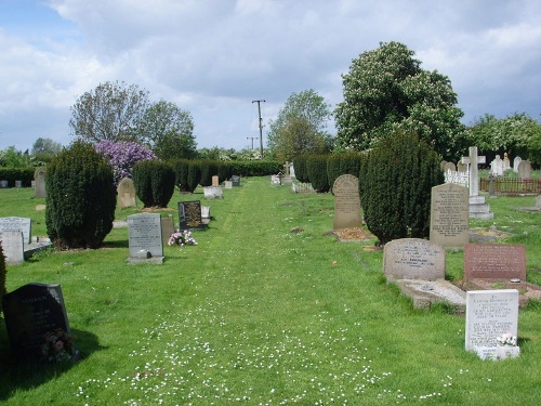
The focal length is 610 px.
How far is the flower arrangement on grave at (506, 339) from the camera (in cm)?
708.6
